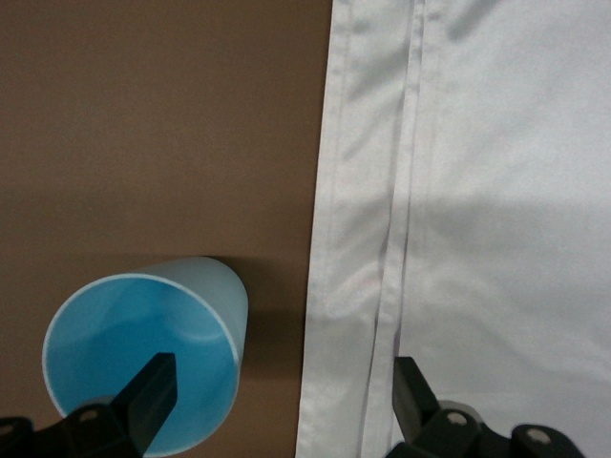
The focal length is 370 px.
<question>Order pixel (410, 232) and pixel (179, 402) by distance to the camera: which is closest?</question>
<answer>Pixel (179, 402)</answer>
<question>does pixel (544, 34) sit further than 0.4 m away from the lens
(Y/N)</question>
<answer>N</answer>
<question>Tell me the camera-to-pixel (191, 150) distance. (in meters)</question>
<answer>0.211 m</answer>
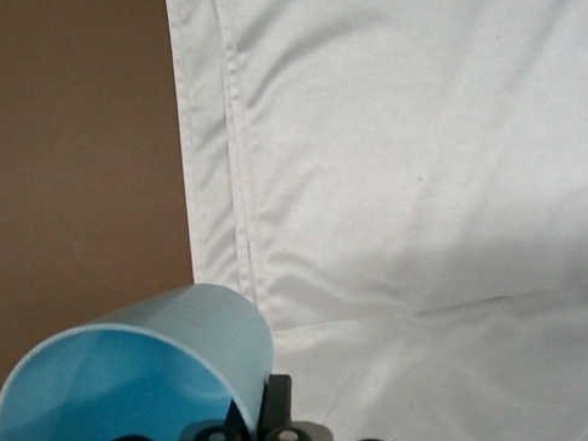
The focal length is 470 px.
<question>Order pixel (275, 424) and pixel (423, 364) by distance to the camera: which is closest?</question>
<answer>Pixel (275, 424)</answer>
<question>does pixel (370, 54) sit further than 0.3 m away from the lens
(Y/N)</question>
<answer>Y</answer>
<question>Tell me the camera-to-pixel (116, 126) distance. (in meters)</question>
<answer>0.431 m</answer>
